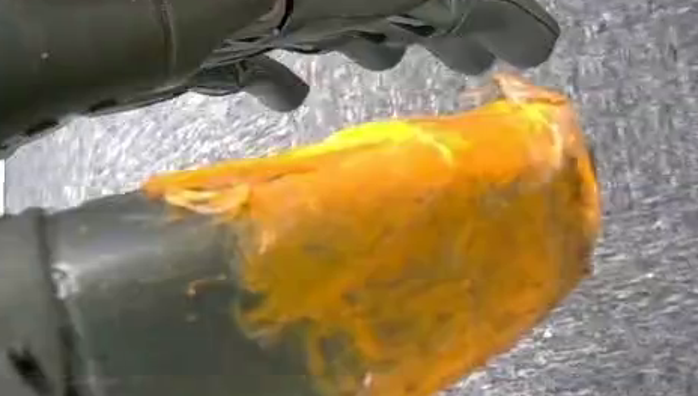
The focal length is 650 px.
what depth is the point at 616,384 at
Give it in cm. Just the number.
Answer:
55.9
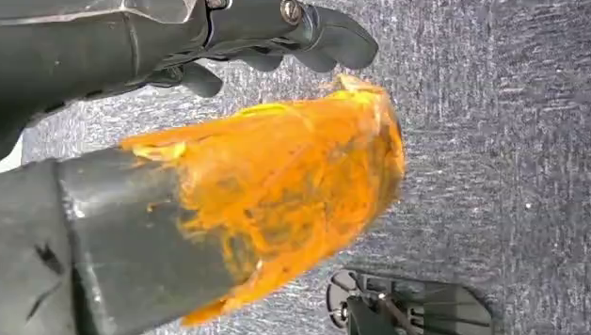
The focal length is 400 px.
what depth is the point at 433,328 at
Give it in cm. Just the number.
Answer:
55.7
